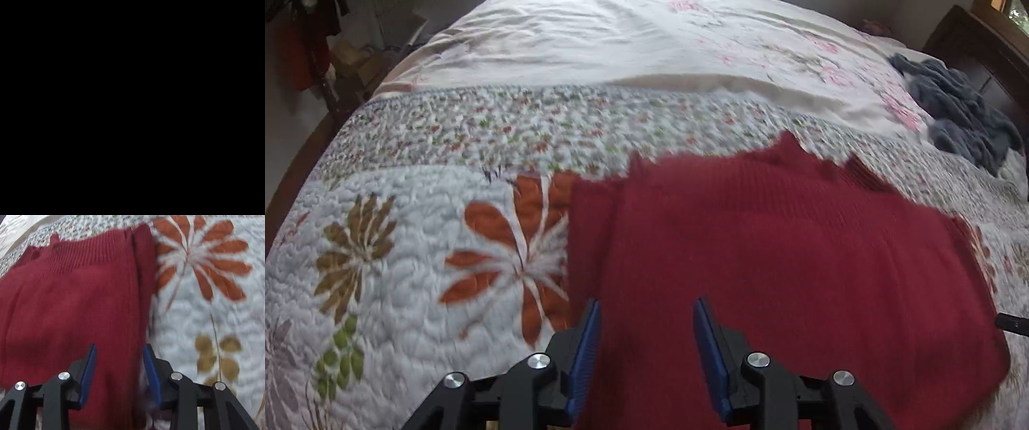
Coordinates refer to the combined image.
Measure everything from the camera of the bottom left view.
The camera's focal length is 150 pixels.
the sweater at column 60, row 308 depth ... 7.6 inches
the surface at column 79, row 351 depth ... 6.4 inches
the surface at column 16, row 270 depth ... 10.7 inches
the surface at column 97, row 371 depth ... 5.9 inches
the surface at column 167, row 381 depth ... 3.2 inches
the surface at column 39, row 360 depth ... 6.9 inches
